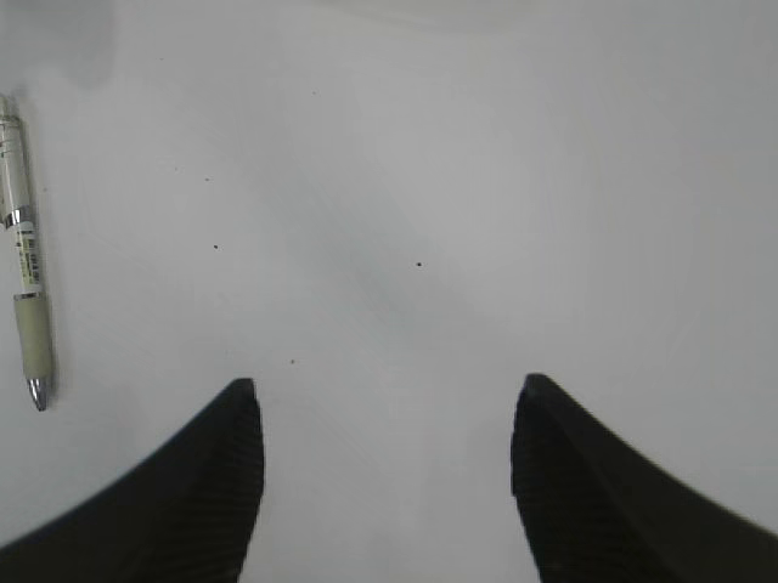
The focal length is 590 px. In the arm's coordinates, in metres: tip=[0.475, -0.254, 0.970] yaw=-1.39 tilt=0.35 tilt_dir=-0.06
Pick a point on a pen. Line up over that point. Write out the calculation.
Pen: pixel (24, 269)
Spot straight below the gripper: (347, 288)
Gap right in the picture ~ -0.149 m
Gap up in the picture ~ 0.012 m
Picture right, in the arm's axes = (cos(yaw), sin(yaw)) = (cos(-1.39), sin(-1.39)) = (0.180, -0.984)
Picture up, in the arm's axes = (-sin(yaw), cos(yaw)) = (0.984, 0.180)
Move = gap right * picture right + gap up * picture up = -0.149 * (0.180, -0.984) + 0.012 * (0.984, 0.180) = (-0.015, 0.149) m
New position = tip + move = (0.475, -0.254) + (-0.015, 0.149) = (0.460, -0.105) m
Distance to move = sqrt((-0.015)**2 + 0.149**2) = 0.150 m
Already lined up (within 0.02 m)? 0.150 >= 0.02, so no
